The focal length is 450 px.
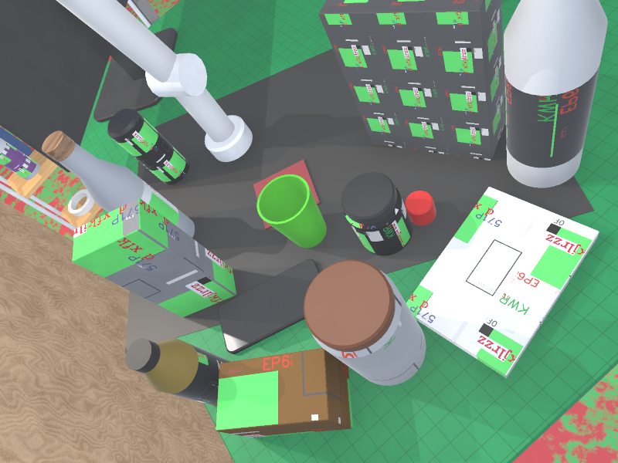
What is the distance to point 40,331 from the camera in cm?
83.7

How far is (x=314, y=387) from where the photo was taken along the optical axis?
0.426 meters

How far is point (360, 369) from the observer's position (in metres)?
0.408

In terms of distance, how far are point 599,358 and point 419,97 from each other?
31.4 centimetres

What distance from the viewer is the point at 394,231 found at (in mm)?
499

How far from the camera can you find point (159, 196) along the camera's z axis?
622 millimetres

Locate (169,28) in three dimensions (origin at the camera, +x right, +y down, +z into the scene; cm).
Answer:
(-29.7, -43.4, 97.0)

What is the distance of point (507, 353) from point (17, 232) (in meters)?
1.052

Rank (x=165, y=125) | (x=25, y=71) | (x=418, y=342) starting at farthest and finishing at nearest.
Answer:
(x=165, y=125), (x=25, y=71), (x=418, y=342)

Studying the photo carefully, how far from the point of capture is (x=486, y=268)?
1.573ft

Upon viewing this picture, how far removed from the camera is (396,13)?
16.35 inches

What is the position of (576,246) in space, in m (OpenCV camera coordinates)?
(0.268, 0.015, 0.456)

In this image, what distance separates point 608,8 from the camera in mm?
590

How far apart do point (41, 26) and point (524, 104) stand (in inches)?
28.90

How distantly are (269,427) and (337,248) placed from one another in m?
0.229

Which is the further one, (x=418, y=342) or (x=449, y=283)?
(x=449, y=283)

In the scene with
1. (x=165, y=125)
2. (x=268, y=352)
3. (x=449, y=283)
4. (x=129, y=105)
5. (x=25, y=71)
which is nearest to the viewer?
(x=449, y=283)

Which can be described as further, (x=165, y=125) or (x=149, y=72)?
(x=165, y=125)

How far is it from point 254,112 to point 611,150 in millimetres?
506

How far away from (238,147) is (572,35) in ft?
1.541

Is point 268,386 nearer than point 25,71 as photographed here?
Yes

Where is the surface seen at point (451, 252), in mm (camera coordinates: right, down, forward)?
(157, 23, 501)

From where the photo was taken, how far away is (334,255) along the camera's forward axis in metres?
0.572
